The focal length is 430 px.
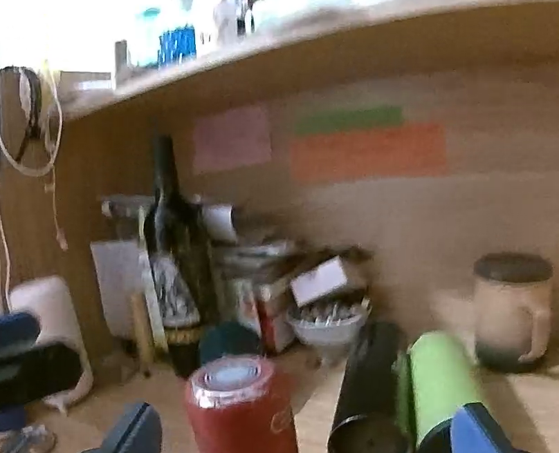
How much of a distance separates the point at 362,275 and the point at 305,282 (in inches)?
3.44

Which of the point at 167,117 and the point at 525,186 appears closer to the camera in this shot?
the point at 525,186

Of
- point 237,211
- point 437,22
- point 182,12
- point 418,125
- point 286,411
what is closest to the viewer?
point 286,411

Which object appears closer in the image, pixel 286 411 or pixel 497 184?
pixel 286 411

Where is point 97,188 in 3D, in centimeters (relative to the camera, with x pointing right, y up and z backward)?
(-26.7, 6.3, -59.1)

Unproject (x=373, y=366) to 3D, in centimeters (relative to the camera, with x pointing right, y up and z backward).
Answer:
(8.2, -12.0, -34.9)

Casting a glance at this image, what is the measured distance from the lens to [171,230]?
0.474 meters

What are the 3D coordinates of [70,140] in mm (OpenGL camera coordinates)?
(-296, 132, -550)

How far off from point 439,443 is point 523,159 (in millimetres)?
339

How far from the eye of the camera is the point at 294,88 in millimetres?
533

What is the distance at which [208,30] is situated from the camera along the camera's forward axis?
0.394 meters

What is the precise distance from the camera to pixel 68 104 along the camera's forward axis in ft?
1.621

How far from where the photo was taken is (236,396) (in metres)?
0.202

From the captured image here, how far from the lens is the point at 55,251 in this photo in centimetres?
52.7

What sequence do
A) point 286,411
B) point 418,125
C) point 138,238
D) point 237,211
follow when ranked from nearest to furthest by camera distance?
1. point 286,411
2. point 418,125
3. point 237,211
4. point 138,238

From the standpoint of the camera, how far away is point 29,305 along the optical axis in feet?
1.380

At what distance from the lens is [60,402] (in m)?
0.427

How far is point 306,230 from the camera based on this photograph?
23.36 inches

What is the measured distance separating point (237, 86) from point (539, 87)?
345 mm

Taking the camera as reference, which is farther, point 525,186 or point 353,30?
point 525,186

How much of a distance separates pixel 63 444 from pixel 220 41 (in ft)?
1.437

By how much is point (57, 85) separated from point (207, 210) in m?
0.275

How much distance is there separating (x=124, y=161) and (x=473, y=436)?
0.641 meters
